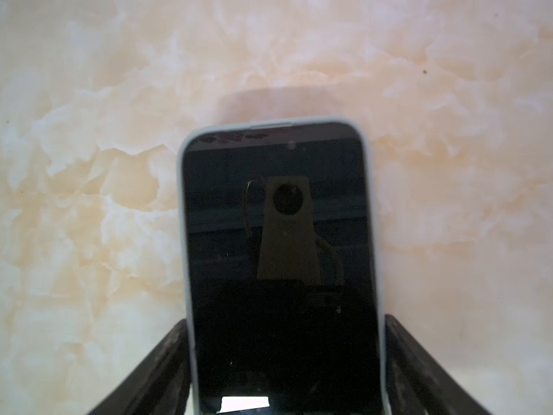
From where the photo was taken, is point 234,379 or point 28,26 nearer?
point 234,379

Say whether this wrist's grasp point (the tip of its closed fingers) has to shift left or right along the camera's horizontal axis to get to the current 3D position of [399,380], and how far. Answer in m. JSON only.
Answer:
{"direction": "right", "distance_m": 0.039}

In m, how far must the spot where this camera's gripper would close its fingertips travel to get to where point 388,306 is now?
0.05

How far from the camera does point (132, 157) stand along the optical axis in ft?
0.38

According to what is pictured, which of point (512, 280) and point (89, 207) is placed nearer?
point (512, 280)

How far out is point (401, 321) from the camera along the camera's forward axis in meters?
0.10

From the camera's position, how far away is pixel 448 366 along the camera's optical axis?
0.10 meters

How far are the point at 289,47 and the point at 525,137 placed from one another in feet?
0.37

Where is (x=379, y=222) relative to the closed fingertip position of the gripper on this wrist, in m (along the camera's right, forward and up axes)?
(0.043, 0.006, 0.040)

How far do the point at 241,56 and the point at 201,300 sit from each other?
0.340 feet

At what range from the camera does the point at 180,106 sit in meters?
0.11

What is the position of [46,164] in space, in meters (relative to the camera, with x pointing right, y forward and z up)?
(-0.115, 0.121, 0.020)

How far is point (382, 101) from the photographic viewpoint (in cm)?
10.4

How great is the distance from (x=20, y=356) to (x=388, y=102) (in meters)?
0.21

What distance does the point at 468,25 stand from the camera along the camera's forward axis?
0.10m

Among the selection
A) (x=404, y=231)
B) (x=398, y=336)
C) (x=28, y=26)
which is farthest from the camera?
(x=28, y=26)

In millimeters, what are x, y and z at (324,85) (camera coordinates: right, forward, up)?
(23, 107, 54)

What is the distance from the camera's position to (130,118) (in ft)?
0.38

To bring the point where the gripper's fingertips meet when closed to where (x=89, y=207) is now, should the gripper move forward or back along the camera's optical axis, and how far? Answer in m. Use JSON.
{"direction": "forward", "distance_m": 0.021}

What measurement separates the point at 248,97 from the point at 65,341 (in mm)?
138

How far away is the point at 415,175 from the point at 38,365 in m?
0.19

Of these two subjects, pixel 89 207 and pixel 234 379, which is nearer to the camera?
pixel 234 379

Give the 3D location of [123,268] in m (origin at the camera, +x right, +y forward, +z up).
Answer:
(-0.072, 0.114, -0.027)

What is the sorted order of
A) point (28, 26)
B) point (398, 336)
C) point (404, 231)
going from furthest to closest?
point (28, 26), point (404, 231), point (398, 336)

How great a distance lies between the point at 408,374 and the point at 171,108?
139 mm

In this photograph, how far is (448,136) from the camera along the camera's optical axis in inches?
3.93

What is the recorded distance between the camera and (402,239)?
10.1 centimetres
